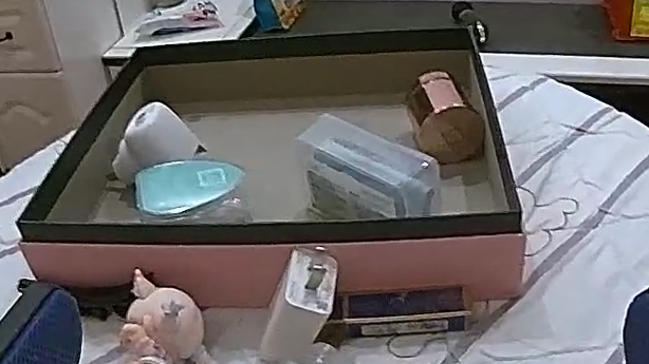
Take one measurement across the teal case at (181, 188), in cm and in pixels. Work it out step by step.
Actual span ≈ 6.7 cm
Edge pixels: (134, 196), (243, 178)
Span in the image = √((243 − 134)² + (196 − 178)²) = 110 px
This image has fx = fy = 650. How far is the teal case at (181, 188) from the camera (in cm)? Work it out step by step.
Depth = focal length × actual span / span in the image = 650 × 6.7 / 110 = 39.6 cm
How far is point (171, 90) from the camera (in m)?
0.54
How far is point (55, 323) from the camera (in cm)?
9.8
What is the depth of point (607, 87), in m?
1.17
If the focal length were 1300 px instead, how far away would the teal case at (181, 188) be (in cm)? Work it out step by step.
Depth = focal length × actual span / span in the image = 1300 × 6.7 / 110 = 79.2 cm
